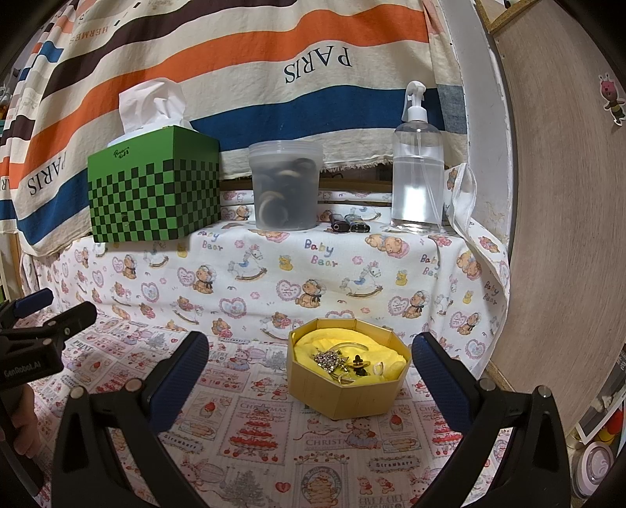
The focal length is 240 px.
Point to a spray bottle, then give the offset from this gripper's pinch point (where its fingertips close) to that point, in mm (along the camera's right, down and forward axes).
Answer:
(417, 164), offset (133, -161, 133)

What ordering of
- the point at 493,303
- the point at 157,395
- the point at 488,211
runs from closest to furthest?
the point at 157,395 → the point at 493,303 → the point at 488,211

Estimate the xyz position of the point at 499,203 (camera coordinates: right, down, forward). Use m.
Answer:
(0.262, -0.083, 0.249)

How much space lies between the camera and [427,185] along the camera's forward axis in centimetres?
26.5

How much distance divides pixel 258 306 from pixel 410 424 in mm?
211

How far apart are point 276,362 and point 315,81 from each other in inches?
14.28

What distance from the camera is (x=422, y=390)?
0.21 meters

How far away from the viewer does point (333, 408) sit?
16.6cm

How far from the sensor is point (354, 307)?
27.2 cm

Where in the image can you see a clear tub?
(285,186)

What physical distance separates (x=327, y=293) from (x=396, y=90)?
0.30 m

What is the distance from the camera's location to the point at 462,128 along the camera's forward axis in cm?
21.7

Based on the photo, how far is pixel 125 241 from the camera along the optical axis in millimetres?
262

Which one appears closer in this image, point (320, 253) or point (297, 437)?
point (297, 437)

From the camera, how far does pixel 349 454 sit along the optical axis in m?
0.14

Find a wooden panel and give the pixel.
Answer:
(556, 235)

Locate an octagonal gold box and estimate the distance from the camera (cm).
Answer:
[343,394], 16.1 cm

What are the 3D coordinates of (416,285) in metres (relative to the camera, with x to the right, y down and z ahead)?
(0.122, 0.026, 0.260)

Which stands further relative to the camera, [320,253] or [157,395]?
[320,253]

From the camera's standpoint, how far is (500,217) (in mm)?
249

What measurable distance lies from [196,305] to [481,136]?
0.49 m
